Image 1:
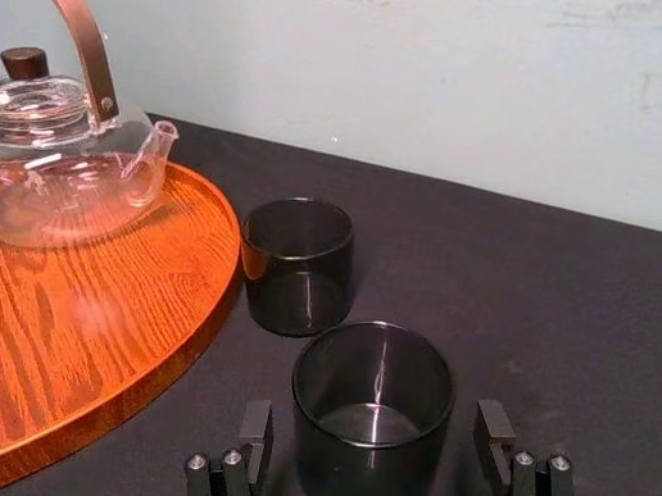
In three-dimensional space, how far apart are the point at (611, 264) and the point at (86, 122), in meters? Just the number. 0.384
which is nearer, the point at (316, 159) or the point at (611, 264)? point at (611, 264)
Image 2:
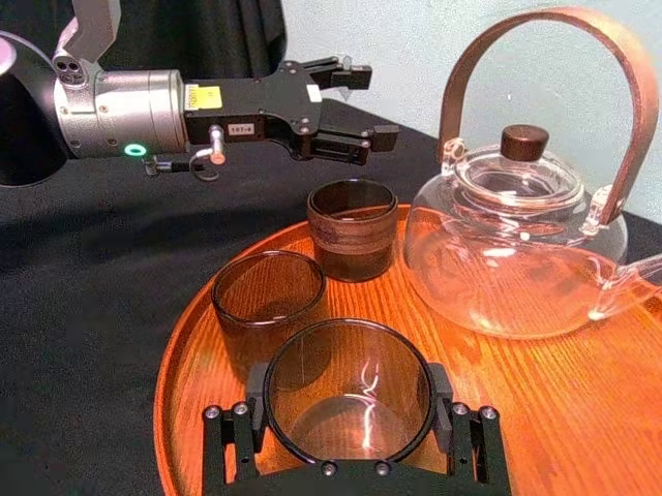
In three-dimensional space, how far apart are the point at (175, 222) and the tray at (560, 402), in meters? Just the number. 0.385
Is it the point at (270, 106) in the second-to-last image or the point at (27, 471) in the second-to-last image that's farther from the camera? point at (270, 106) in the second-to-last image
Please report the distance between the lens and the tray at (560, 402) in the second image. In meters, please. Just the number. 0.232
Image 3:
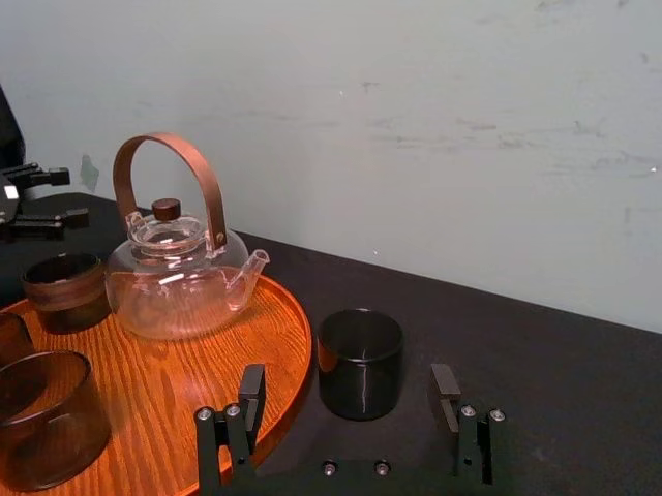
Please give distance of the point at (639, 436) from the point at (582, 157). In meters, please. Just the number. 0.244
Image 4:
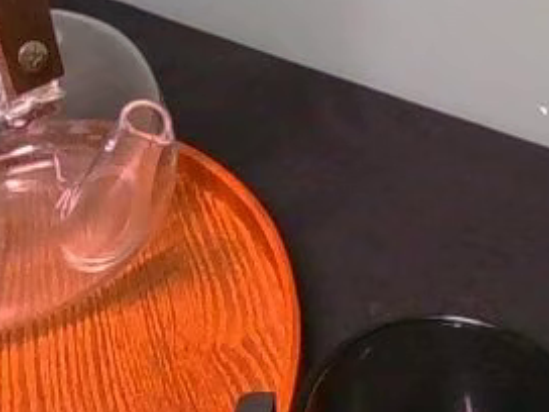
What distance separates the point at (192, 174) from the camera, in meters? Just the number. 0.364
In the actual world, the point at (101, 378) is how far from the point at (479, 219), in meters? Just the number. 0.159
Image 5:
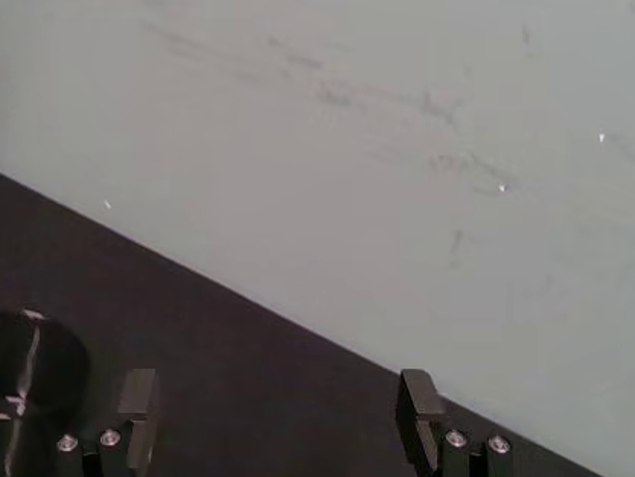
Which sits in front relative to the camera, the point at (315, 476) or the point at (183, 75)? point at (315, 476)
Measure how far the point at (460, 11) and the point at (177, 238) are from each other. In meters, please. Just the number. 0.266
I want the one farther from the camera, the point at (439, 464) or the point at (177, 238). point at (177, 238)
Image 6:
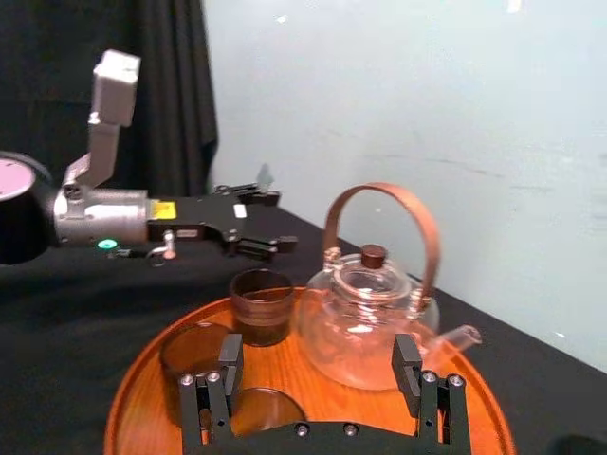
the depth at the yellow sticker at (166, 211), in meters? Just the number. 0.385
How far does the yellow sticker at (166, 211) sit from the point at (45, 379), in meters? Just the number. 0.196
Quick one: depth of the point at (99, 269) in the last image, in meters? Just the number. 0.552
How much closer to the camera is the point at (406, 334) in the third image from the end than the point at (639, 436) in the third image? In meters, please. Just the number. 0.094
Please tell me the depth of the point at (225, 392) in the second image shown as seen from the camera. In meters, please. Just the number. 0.248
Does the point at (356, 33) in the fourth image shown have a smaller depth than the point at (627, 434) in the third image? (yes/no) no
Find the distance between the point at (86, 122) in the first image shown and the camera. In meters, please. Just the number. 0.350
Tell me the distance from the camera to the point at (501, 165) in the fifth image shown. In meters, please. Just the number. 0.398
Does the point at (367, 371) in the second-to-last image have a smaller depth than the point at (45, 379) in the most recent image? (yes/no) no
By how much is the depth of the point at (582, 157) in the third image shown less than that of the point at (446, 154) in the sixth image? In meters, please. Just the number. 0.130
